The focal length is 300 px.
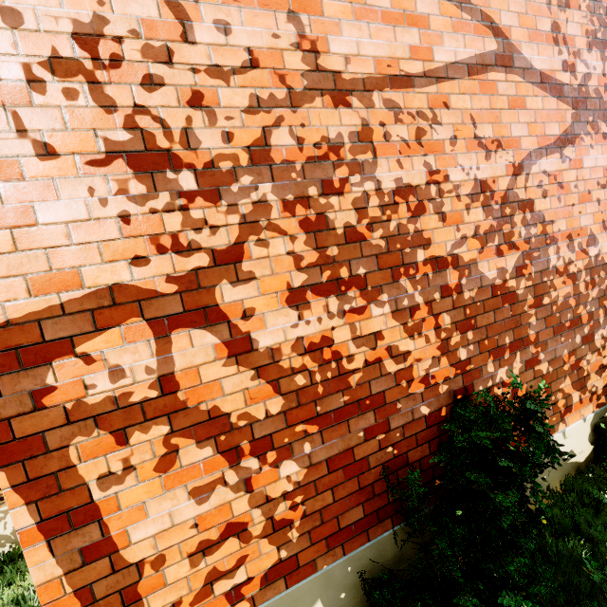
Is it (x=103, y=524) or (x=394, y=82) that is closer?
(x=103, y=524)

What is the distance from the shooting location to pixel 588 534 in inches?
112

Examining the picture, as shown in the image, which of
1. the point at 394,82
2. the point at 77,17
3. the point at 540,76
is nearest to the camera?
the point at 77,17

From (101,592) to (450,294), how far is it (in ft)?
10.9

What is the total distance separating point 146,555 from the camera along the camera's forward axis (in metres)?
1.95

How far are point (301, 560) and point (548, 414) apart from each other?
9.96 ft

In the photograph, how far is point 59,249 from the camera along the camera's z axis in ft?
5.59

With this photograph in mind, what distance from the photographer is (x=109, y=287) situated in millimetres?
1802

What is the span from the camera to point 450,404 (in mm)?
2840

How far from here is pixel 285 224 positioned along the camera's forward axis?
2174 mm

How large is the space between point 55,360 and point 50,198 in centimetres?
91

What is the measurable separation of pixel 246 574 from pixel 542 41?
215 inches

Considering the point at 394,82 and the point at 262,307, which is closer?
the point at 262,307

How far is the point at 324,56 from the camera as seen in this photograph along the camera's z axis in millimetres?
2217

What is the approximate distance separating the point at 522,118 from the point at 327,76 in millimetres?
2126

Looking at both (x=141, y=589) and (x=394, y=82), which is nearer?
(x=141, y=589)

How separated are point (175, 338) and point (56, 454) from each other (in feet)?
2.98

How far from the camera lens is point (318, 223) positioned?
7.43ft

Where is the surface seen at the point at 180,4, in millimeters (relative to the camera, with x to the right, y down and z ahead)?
(-753, -1835, 1861)

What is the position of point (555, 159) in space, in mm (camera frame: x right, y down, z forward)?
(2661, -1518, 3207)

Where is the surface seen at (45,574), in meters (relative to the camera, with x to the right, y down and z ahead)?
(-1.50, 1.57, 1.76)

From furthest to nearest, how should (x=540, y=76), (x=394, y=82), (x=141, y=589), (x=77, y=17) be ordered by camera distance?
1. (x=540, y=76)
2. (x=394, y=82)
3. (x=141, y=589)
4. (x=77, y=17)

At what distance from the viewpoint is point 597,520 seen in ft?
10.5
